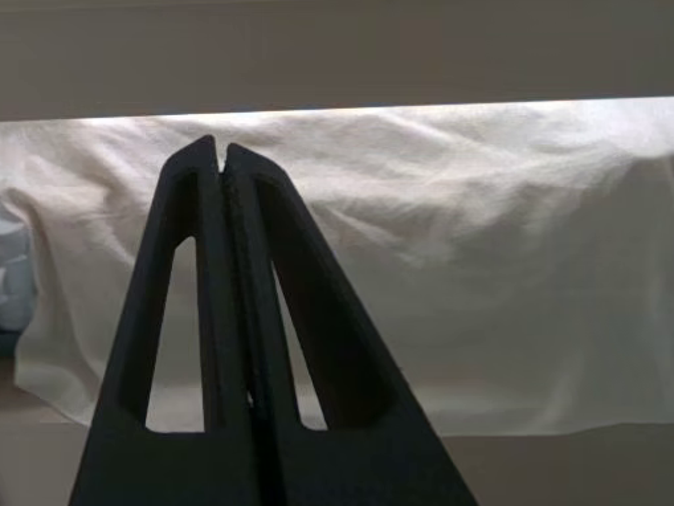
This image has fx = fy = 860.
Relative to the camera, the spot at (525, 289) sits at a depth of 89.5 centimetres.
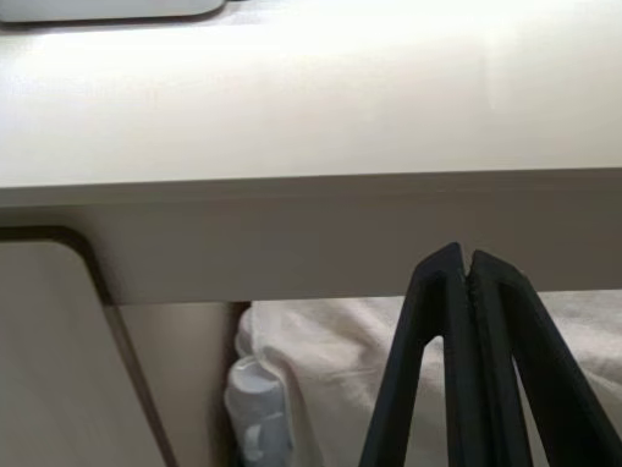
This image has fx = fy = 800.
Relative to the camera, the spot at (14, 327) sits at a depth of 55.3 centimetres.
